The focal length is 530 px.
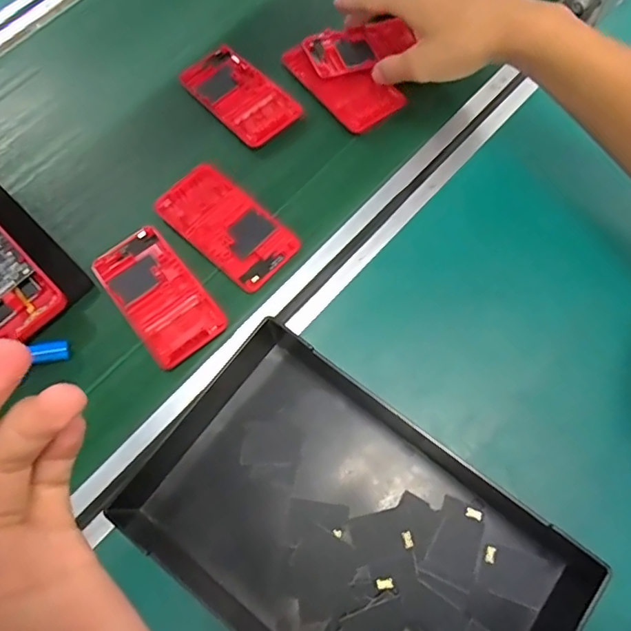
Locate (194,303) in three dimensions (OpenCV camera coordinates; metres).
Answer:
(-0.097, -0.010, 0.424)

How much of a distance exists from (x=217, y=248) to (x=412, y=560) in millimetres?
276

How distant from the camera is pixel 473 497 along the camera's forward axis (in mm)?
359

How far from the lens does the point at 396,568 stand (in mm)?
342

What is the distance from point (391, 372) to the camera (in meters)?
0.407

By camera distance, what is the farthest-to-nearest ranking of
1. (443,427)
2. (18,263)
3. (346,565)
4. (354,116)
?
(354,116) → (18,263) → (443,427) → (346,565)

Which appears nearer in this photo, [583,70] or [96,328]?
[583,70]

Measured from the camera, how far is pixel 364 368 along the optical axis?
1.327 feet

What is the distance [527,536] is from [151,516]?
0.252 metres

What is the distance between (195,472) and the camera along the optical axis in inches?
14.60

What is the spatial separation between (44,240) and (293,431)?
274 millimetres

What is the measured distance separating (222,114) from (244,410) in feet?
0.924

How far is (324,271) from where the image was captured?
0.437 meters

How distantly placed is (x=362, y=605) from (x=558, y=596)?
125mm

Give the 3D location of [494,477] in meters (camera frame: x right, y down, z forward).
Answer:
(0.127, 0.114, 0.374)

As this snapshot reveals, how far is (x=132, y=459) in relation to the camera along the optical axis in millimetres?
356

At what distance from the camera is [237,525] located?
357 mm

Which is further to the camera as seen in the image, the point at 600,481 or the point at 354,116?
the point at 354,116

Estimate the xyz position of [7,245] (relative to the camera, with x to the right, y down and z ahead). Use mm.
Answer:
(-253, -57, 435)

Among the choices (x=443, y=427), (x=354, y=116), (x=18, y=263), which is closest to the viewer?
(x=443, y=427)

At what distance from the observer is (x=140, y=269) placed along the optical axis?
0.434 m

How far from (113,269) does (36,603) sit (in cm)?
31.0
